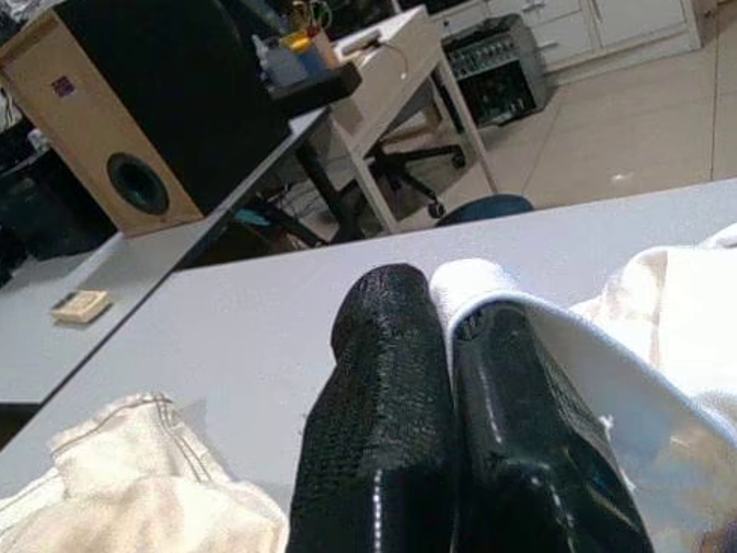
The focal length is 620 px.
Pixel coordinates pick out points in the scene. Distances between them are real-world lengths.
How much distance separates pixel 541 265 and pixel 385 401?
410mm

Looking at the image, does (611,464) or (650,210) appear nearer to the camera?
(611,464)

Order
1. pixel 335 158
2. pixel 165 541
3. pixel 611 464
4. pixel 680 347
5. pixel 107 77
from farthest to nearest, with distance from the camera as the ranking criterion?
pixel 335 158 > pixel 107 77 > pixel 165 541 > pixel 680 347 > pixel 611 464

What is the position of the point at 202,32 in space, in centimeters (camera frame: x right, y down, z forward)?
(-26.2, -38.5, 94.7)

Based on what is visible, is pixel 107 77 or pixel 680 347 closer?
pixel 680 347

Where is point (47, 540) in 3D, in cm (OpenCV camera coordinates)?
(-19.1, 15.6, 37.4)

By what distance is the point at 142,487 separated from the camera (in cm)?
37.0

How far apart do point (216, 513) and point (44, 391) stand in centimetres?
46.6

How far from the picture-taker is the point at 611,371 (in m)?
0.086

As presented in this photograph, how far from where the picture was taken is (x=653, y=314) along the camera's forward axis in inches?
10.87

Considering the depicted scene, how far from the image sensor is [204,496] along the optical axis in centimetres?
35.4

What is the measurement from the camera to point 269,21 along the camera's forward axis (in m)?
1.170

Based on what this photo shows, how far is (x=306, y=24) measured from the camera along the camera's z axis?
3.959ft

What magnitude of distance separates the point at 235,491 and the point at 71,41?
699 millimetres

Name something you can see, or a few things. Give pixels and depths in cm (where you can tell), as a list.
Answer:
- white garment (677, 377)
- cream cloth (119, 498): 37.3 cm

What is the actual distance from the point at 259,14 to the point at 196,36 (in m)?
0.261

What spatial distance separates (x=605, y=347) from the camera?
8.5 centimetres

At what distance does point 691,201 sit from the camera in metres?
0.429
